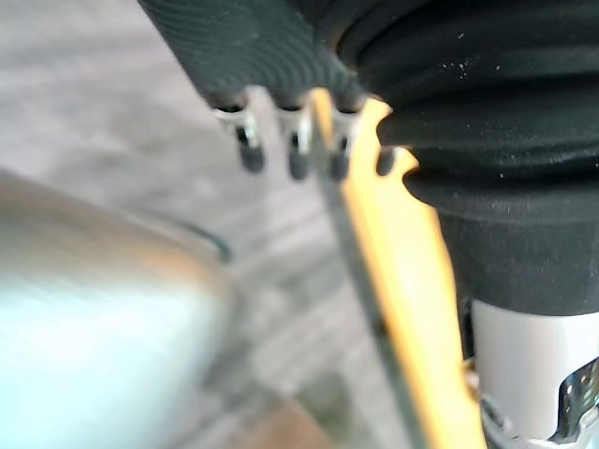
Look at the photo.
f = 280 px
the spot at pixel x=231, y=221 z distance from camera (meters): 0.584
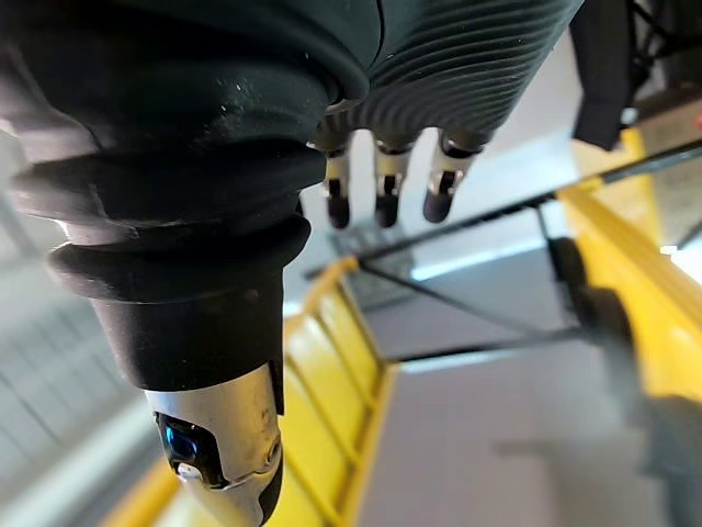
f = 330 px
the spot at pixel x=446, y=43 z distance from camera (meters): 0.074
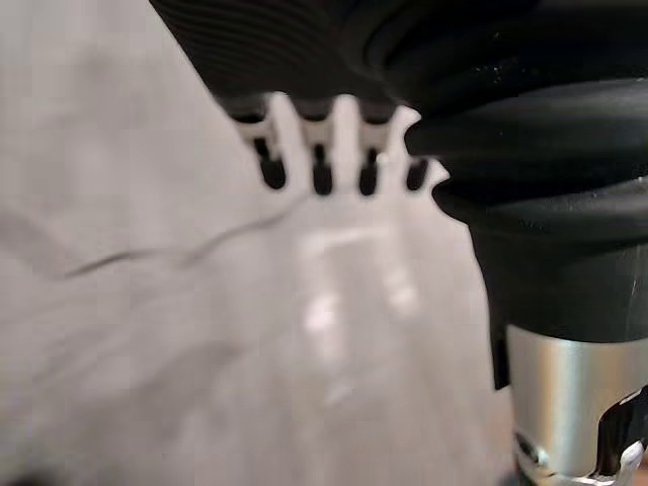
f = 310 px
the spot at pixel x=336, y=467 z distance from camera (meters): 0.575
